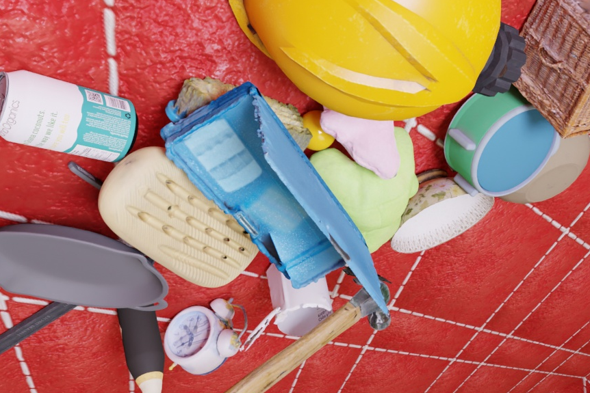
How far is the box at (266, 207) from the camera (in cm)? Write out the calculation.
Edge pixels: (226, 93), (386, 311)
Actual size ≈ 23.7 cm
Size in the image = √((386 - 226)² + (311 - 93)²) = 270 px
Focal length ≈ 630 px
Distance = focal length · actual size / size in the image = 630 · 23.7 / 270 = 55.3 cm
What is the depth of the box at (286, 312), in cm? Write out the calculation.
Edge pixels: (273, 264), (243, 351)
Actual size ≈ 11.8 cm
Size in the image = √((273 - 243)² + (351 - 264)²) = 92 px
Distance = focal length · actual size / size in the image = 630 · 11.8 / 92 = 80.8 cm
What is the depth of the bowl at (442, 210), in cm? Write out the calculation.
Edge pixels: (446, 177), (411, 253)
Actual size ≈ 10.8 cm
Size in the image = √((446 - 411)² + (253 - 177)²) = 84 px
Distance = focal length · actual size / size in the image = 630 · 10.8 / 84 = 81.0 cm
